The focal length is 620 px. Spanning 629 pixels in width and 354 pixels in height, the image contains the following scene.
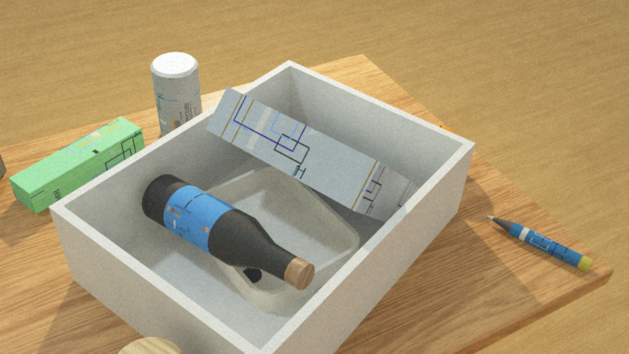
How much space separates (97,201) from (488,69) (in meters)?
2.368

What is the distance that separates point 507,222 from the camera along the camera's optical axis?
32.15 inches

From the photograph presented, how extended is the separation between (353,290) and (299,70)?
370 mm

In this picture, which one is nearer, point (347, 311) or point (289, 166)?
point (347, 311)

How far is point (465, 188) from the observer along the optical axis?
886 mm

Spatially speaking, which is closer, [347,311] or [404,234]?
[347,311]

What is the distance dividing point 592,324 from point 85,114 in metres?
1.915

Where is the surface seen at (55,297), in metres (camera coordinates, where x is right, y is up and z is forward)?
(-0.300, -0.139, 0.717)

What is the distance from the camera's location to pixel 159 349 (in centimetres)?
55.2

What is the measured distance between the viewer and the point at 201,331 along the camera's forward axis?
569mm

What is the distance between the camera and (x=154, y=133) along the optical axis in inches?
37.58

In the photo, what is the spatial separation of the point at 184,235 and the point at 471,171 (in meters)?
0.439

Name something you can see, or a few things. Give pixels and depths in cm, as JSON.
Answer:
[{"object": "box", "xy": [311, 156], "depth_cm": 69.0}, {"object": "can", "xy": [175, 90], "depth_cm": 87.3}, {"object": "coin", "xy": [253, 274], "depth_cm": 74.3}, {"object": "bottle", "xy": [221, 230], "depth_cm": 67.3}]

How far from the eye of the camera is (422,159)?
2.704 feet

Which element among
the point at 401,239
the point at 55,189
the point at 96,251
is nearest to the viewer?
the point at 96,251

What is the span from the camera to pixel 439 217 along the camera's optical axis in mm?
786

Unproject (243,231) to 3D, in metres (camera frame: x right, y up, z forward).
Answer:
(-0.077, -0.059, 0.669)

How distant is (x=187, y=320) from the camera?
57.8 centimetres
